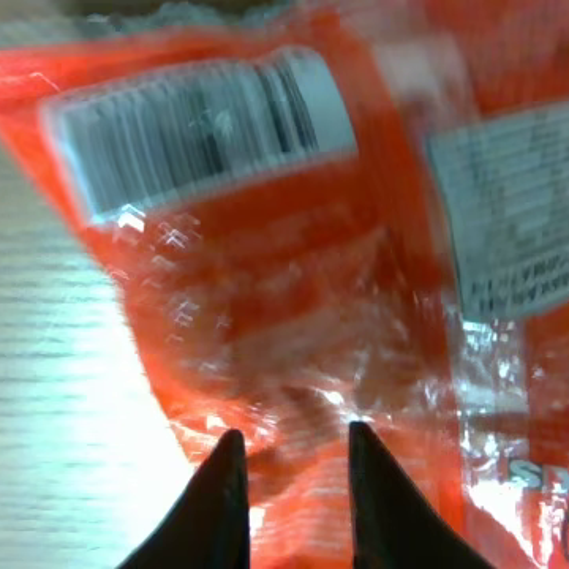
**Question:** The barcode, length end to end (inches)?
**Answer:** 1.7 inches.

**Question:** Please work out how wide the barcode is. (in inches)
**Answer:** 0.8 inches.

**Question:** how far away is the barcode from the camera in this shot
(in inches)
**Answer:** 3.1 inches.

